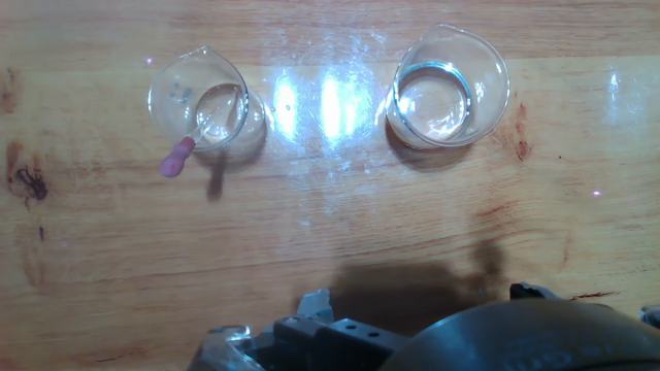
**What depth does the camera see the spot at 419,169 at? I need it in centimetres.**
approximately 42.5 centimetres

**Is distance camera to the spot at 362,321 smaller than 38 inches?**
yes

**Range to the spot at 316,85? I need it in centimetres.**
approximately 42.3 centimetres

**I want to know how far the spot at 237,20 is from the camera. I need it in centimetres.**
approximately 42.2 centimetres

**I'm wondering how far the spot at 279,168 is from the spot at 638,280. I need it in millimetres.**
approximately 343 millimetres

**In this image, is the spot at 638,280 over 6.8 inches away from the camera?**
yes

